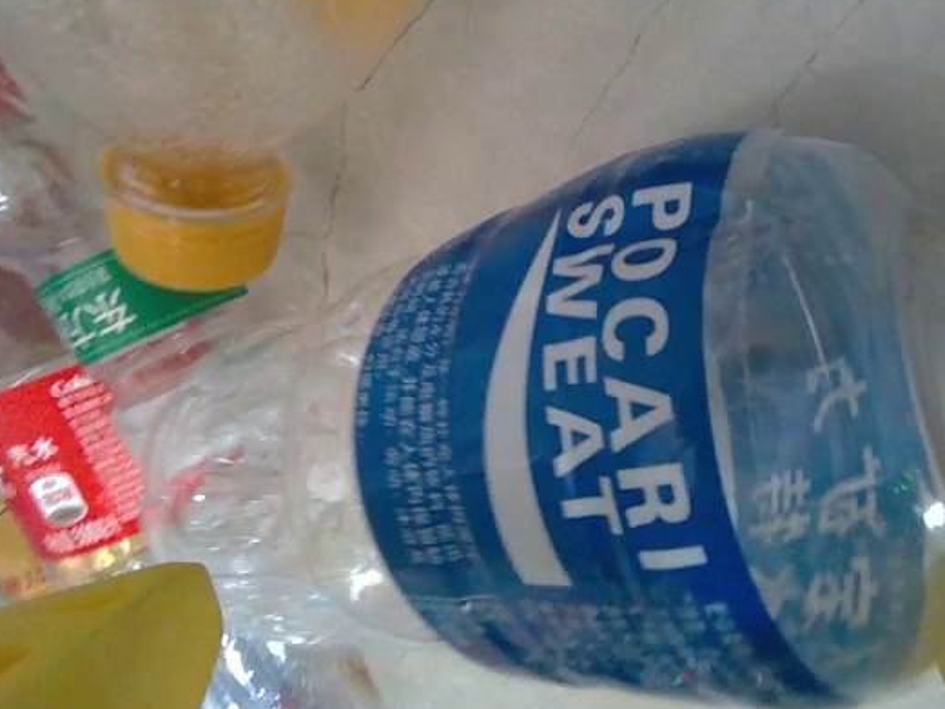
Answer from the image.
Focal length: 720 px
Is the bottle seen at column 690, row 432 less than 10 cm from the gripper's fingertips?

yes

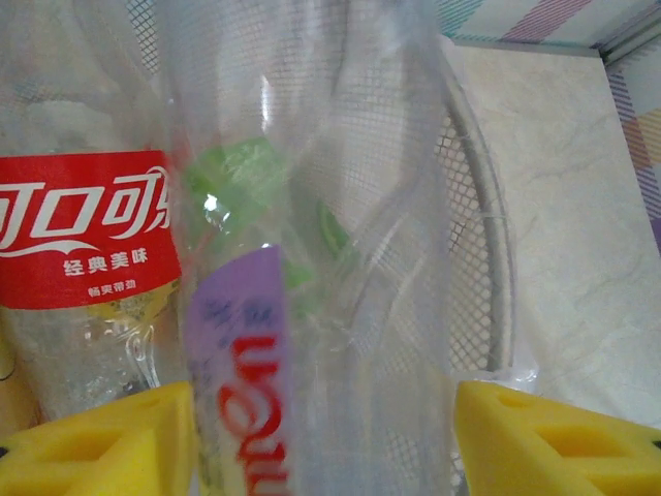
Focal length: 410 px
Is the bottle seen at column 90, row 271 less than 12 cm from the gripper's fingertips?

yes

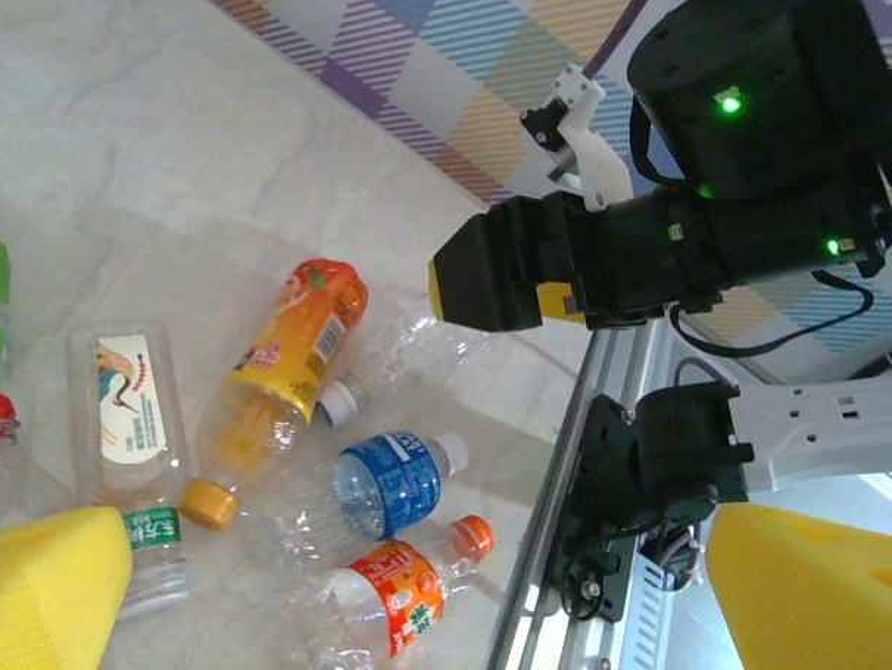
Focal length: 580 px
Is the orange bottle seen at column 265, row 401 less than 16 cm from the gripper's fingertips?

no

